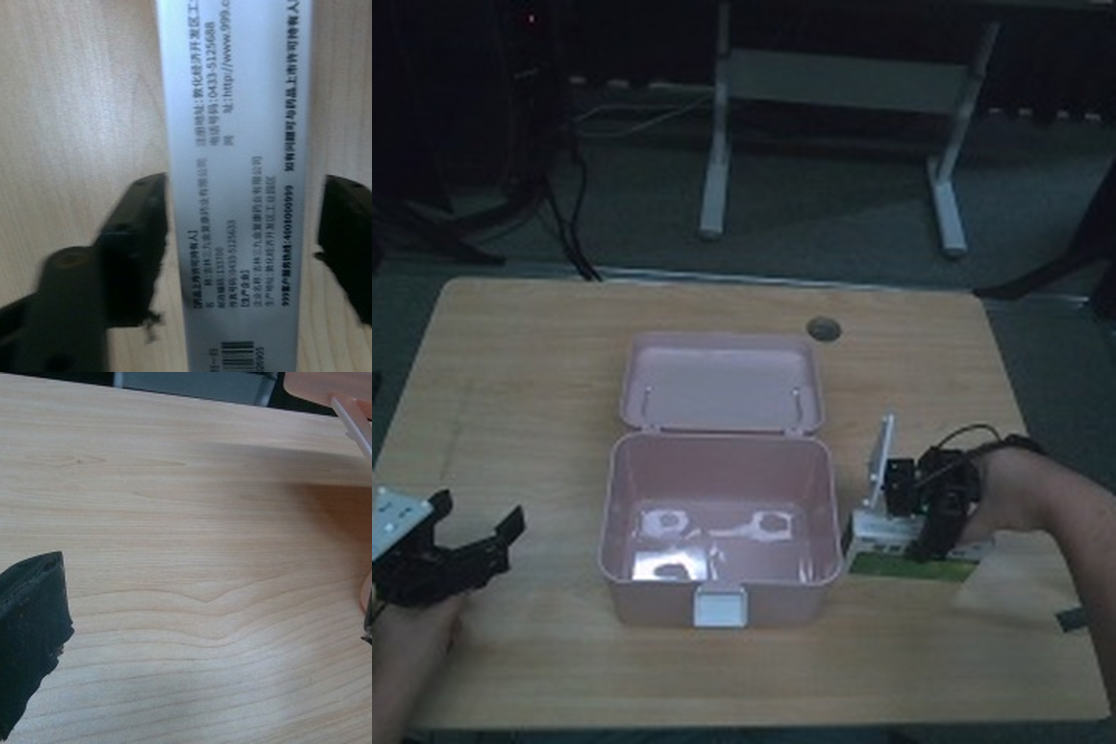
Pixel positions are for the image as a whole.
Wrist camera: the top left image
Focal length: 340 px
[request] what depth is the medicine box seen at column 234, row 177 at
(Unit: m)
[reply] 0.077 m
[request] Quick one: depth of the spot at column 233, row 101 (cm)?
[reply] 7.2 cm
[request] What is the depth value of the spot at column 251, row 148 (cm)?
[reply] 7.5 cm
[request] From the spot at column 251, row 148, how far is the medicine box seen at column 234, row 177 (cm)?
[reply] 0.8 cm
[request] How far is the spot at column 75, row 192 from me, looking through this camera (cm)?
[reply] 17.3 cm
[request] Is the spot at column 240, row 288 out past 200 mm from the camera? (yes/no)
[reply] no
